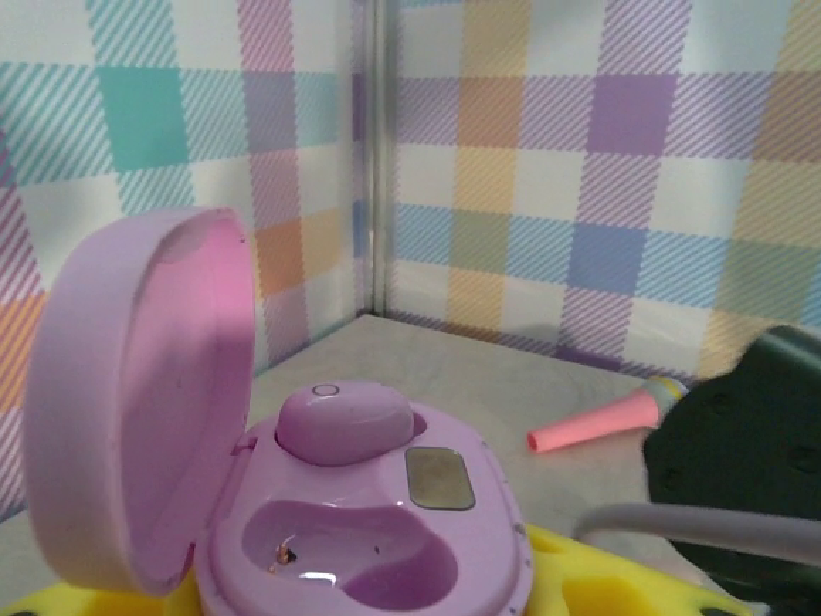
<question>wondering how long the pink earbud at (x=342, y=422) is
[centimetres] Leave out the unit.</question>
<answer>2.1</answer>
<question>Where along the depth axis is the pink charging case, counting from the camera? [centimetres] Leave out the unit.</question>
<answer>7.0</answer>
<question>Q: distance between the pink earbud at (x=342, y=422) and the pink charging case at (x=348, y=528)? [centimetres] Leave out the unit.</question>
<answer>1.6</answer>
